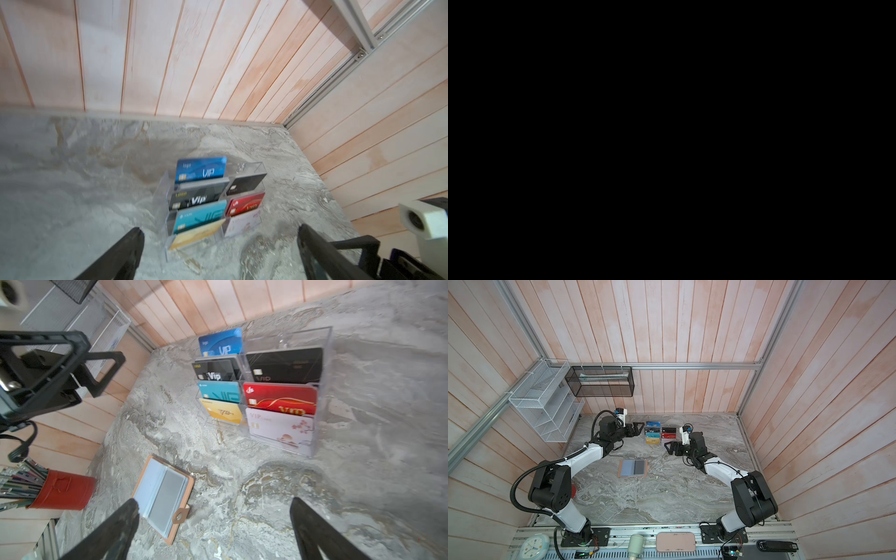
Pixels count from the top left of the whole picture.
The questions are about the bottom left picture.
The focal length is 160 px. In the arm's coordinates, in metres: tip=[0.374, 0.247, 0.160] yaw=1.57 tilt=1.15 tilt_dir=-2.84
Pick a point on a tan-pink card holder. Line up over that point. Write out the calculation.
Tan-pink card holder: pixel (164, 498)
Going straight down, the gripper lands at: (275, 517)
Error right in the picture ≈ -0.193 m
Error up in the picture ≈ 0.035 m
Picture right, in the arm's axes = (cos(yaw), sin(yaw)) = (cos(1.57), sin(1.57)) = (0.001, 1.000)
Picture up, in the arm's axes = (-sin(yaw), cos(yaw)) = (-1.000, 0.001)
Move = error right × picture right + error up × picture up = -0.193 × (0.001, 1.000) + 0.035 × (-1.000, 0.001) = (-0.035, -0.193) m
New position = tip + move = (0.374, 0.247) + (-0.035, -0.193) = (0.339, 0.054) m
Length of the move = √((-0.035)² + (-0.193)²) = 0.196 m
Lined up already (within 0.02 m)? 0.196 ≥ 0.02, so no
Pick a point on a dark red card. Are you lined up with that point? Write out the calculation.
Dark red card: pixel (279, 396)
Going straight down, the gripper lands at: (275, 517)
Error right in the picture ≈ 0.047 m
Error up in the picture ≈ 0.114 m
Picture right, in the arm's axes = (cos(yaw), sin(yaw)) = (cos(1.57), sin(1.57)) = (0.001, 1.000)
Picture up, in the arm's axes = (-sin(yaw), cos(yaw)) = (-1.000, 0.001)
Move = error right × picture right + error up × picture up = 0.047 × (0.001, 1.000) + 0.114 × (-1.000, 0.001) = (-0.114, 0.047) m
New position = tip + move = (0.374, 0.247) + (-0.114, 0.047) = (0.260, 0.294) m
Length of the move = √((-0.114)² + 0.047²) = 0.123 m
Lined up (within 0.02 m)? 0.123 ≥ 0.02, so no
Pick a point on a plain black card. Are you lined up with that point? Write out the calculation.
Plain black card: pixel (286, 363)
Going straight down, the gripper lands at: (275, 517)
Error right in the picture ≈ 0.065 m
Error up in the picture ≈ 0.137 m
Picture right, in the arm's axes = (cos(yaw), sin(yaw)) = (cos(1.57), sin(1.57)) = (0.001, 1.000)
Picture up, in the arm's axes = (-sin(yaw), cos(yaw)) = (-1.000, 0.001)
Move = error right × picture right + error up × picture up = 0.065 × (0.001, 1.000) + 0.137 × (-1.000, 0.001) = (-0.137, 0.065) m
New position = tip + move = (0.374, 0.247) + (-0.137, 0.065) = (0.237, 0.312) m
Length of the move = √((-0.137)² + 0.065²) = 0.152 m
Lined up (within 0.02 m)? 0.152 ≥ 0.02, so no
